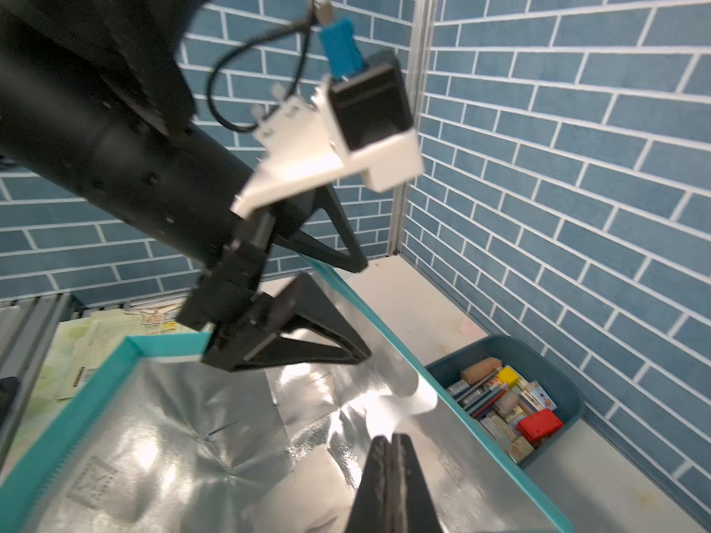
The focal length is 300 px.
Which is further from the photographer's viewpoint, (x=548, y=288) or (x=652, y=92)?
(x=548, y=288)

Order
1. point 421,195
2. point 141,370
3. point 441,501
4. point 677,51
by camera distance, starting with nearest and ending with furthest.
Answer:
point 441,501 → point 141,370 → point 677,51 → point 421,195

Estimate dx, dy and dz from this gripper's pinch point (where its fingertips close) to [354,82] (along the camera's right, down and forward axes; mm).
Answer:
(-10, -123, 32)

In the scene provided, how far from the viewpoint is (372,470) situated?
7.5 cm

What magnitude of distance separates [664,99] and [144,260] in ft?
2.908

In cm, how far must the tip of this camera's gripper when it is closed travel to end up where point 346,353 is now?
8.5

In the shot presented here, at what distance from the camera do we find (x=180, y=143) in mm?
135

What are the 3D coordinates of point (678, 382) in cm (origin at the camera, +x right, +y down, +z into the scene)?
(42.8, 14.3, 35.1)

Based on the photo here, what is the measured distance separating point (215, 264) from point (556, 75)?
548 mm

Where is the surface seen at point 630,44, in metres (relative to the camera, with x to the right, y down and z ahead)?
(0.348, -0.262, 0.353)

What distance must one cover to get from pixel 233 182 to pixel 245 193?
0.010 m

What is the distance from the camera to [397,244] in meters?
0.919

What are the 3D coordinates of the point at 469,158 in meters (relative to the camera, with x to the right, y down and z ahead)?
(0.247, -0.213, 0.623)

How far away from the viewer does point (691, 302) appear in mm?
328

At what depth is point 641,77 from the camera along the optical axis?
1.136ft

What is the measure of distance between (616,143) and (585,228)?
113 mm

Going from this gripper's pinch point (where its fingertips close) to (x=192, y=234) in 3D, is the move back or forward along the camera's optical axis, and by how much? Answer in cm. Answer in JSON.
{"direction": "forward", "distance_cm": 5.7}

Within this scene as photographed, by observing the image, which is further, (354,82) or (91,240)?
(91,240)

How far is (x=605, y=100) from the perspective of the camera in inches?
15.12

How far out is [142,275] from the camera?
2.216ft

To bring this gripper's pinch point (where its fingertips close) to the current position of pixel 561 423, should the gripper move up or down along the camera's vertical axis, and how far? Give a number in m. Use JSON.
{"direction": "down", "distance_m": 0.162}

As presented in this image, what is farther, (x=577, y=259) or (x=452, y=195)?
(x=452, y=195)

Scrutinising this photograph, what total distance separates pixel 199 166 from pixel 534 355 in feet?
1.748

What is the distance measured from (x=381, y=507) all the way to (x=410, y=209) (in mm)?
819

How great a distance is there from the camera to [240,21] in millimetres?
562

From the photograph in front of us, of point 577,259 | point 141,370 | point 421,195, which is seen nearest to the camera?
point 141,370

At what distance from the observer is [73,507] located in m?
0.179
